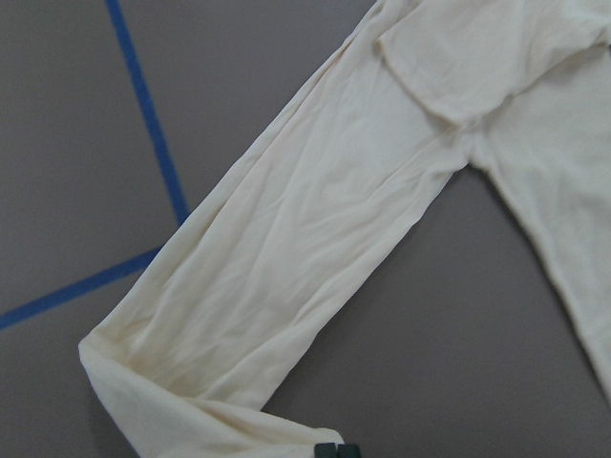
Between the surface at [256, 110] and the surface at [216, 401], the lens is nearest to the surface at [216, 401].
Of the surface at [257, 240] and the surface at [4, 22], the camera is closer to the surface at [257, 240].
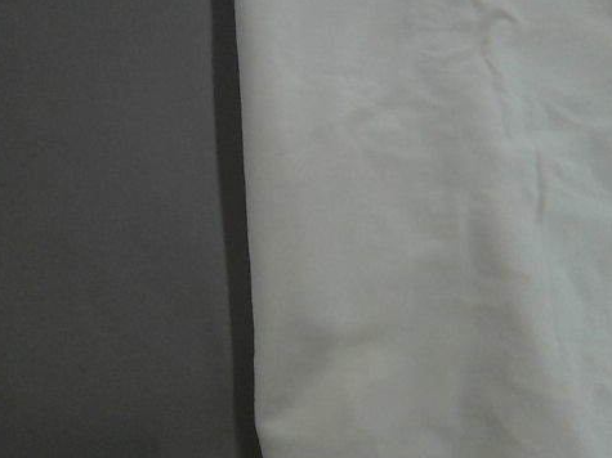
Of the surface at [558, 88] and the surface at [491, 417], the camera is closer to the surface at [491, 417].
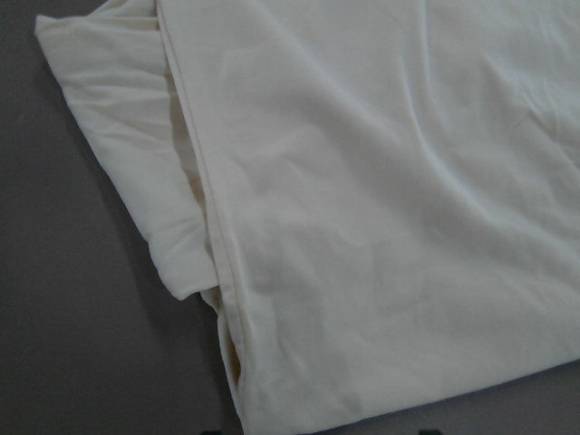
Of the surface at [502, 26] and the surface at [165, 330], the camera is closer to the surface at [165, 330].
